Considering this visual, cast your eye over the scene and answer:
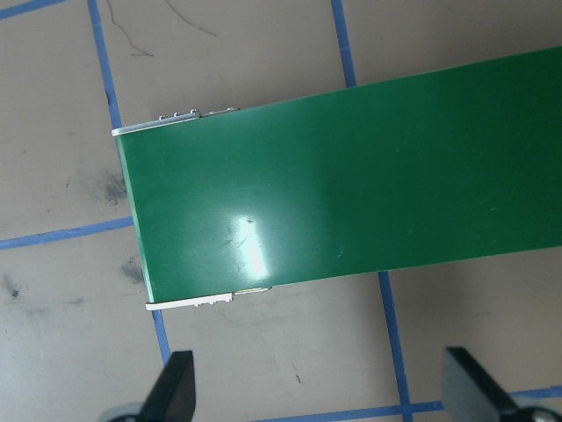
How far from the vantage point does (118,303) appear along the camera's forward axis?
17.36 inches

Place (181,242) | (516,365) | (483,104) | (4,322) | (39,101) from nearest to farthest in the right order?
(483,104) < (181,242) < (516,365) < (39,101) < (4,322)

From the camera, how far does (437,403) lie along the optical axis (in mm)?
406

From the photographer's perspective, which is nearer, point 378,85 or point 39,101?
point 378,85

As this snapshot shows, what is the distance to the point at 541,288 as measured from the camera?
0.384m

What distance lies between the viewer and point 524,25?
0.367 meters

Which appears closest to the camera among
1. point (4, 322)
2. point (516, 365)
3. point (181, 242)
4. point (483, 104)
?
point (483, 104)

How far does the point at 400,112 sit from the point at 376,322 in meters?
0.206

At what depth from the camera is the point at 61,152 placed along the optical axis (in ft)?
1.426

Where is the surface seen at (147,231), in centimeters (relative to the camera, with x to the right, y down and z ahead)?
(-12.3, 2.1, 36.0)

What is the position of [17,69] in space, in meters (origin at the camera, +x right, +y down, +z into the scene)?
(-0.289, -0.149, 0.433)

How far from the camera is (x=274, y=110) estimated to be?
0.338 meters

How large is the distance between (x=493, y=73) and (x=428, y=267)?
18.3 cm

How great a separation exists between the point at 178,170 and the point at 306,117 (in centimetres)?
11.9

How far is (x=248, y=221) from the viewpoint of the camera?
351mm

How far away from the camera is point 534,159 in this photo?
0.322 m

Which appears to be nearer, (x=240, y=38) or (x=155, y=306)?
(x=155, y=306)

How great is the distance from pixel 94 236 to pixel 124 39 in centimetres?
20.9

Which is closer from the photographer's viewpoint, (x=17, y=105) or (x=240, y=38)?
(x=240, y=38)

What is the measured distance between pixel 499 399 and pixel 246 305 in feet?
1.088

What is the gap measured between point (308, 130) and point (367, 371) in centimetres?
25.0

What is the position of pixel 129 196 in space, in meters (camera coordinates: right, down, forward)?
(-0.139, -0.011, 0.360)

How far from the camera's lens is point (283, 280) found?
35.1cm
